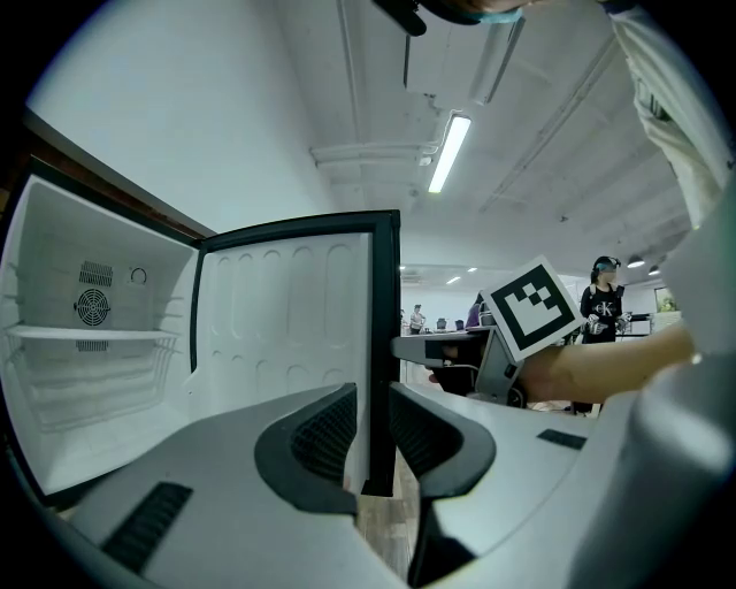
Would you say the spot at pixel (506,199) lies more than 1.5 m from where the camera is? Return a boolean.
True
Depth-wise, how much farther is the spot at pixel (415,197) than the spot at pixel (409,151) (m)?
1.06 m.
The spot at pixel (343,199) — depth (m)?
2.72 m.
Estimate the distance from the camera to the spot at pixel (523,259). Give it in m.
2.98 m.
